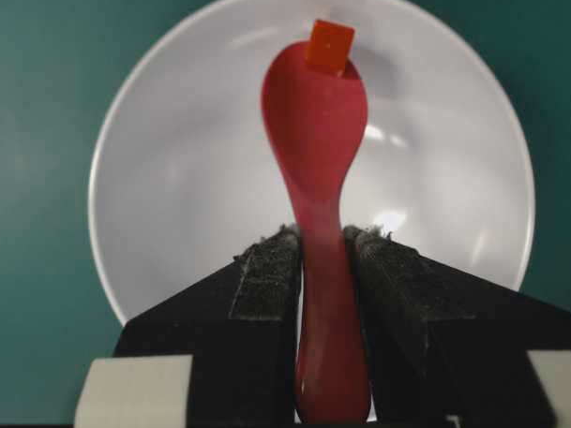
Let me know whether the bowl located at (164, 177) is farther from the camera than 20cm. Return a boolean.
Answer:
True
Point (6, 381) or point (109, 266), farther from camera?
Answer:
point (6, 381)
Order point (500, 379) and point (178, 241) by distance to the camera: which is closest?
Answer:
point (500, 379)
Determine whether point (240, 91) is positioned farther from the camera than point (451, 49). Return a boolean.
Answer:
True
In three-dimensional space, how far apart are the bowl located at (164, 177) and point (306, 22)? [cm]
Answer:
8.4
